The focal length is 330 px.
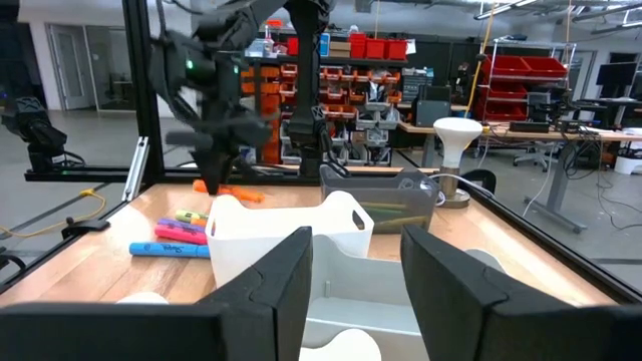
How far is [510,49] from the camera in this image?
14.103ft

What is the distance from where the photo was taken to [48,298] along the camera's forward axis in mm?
360

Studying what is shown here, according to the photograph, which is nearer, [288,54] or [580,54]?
[288,54]

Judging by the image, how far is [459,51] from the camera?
4.416m

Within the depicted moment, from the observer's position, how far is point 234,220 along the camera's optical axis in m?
0.477

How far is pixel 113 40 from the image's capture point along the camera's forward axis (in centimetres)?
456.1

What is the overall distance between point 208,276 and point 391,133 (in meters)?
2.143

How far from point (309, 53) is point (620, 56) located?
5718mm

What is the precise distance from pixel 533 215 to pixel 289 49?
95.24 inches

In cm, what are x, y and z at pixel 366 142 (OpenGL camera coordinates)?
(30.9, 28.7, -229.9)

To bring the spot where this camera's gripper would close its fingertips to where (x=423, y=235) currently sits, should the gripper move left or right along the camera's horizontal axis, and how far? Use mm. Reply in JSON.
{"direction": "right", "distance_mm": 19}

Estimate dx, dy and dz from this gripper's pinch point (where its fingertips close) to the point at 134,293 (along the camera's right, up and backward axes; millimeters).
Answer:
(-228, -109, -263)

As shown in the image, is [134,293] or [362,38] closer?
[134,293]

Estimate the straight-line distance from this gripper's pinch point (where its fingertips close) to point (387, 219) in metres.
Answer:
0.446

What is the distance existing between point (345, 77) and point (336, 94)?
13.1cm

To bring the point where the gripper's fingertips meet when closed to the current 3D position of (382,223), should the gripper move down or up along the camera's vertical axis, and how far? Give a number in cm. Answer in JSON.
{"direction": "down", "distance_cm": 4.8}

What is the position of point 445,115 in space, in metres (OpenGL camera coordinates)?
(0.867, 0.478, -2.280)

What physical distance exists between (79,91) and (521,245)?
19.280ft

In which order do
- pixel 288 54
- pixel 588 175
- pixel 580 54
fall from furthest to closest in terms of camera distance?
pixel 580 54, pixel 588 175, pixel 288 54

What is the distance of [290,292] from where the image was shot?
0.068 metres

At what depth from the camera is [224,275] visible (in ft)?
1.189

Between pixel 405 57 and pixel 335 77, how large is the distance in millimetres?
496

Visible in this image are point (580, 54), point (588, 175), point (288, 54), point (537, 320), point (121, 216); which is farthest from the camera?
point (580, 54)

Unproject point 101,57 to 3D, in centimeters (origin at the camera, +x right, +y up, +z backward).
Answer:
(-318.2, 181.1, -461.3)

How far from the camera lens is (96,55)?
4.597m

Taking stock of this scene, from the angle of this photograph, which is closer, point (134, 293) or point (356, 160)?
point (134, 293)

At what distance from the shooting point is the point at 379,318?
0.341 m
